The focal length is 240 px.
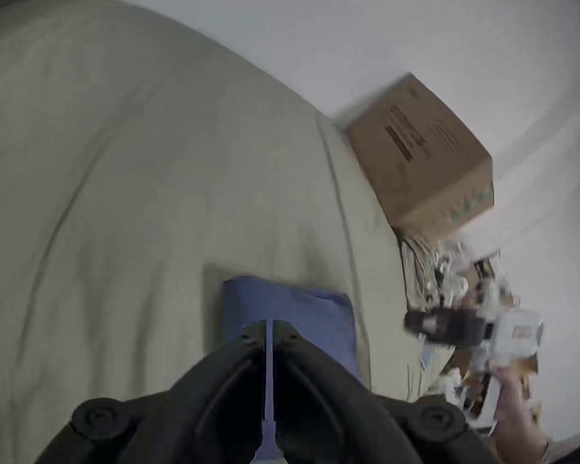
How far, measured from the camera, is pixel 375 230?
0.719m

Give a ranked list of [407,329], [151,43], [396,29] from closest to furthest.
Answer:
[407,329], [151,43], [396,29]

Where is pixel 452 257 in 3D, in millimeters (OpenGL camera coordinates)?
(900, -150, -1118)

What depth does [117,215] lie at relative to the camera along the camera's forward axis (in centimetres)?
19.8

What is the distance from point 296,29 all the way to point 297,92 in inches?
11.71

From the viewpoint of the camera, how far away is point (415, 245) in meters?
0.836

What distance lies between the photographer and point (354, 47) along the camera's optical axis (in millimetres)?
784

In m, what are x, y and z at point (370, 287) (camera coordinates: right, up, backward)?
(0.184, -0.127, -0.514)

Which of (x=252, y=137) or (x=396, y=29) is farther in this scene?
(x=396, y=29)

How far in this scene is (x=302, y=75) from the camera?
2.865 feet

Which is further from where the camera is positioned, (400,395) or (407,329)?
(400,395)

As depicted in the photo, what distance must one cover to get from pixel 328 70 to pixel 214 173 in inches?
34.33

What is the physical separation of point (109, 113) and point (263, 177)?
278mm

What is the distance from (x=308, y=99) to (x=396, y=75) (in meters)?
0.476

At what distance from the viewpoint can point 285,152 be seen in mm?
531

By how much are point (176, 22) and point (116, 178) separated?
76.8 cm

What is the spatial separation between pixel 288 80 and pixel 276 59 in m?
0.114

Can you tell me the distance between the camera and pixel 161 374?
0.162m

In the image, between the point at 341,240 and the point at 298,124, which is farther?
the point at 298,124

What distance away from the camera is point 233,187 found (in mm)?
347

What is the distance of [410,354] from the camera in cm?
52.3

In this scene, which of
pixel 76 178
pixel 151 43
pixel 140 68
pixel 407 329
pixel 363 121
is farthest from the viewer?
pixel 363 121

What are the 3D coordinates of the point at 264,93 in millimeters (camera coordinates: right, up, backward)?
(-73, 429, -649)
